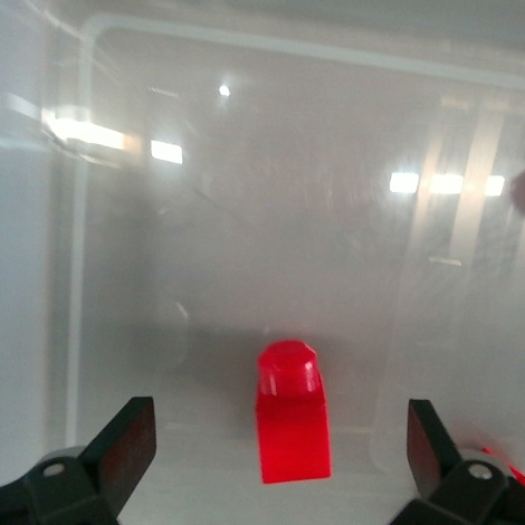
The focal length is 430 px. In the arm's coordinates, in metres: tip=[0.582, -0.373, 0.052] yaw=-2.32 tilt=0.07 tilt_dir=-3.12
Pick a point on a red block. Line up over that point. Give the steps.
Red block: pixel (290, 407)
Going straight down, the gripper lands at: (281, 399)
Gap right in the image: about 0.003 m
Gap up in the image: about -0.002 m
Image right, in the arm's axes = (cos(yaw), sin(yaw)) = (cos(-2.32), sin(-2.32)) = (-0.681, -0.732)
Image up, in the arm's axes = (-sin(yaw), cos(yaw)) = (0.732, -0.681)
Move = gap right * image right + gap up * image up = 0.003 * (-0.681, -0.732) + (-0.002) * (0.732, -0.681) = (-0.004, -0.001) m
New position = tip + move = (0.582, -0.373) + (-0.004, -0.001) = (0.578, -0.374) m
Length of the move = sqrt((-0.004)^2 + (-0.001)^2) = 0.004 m
Lined up to begin with (within 0.02 m)? 0.004 < 0.02, so yes
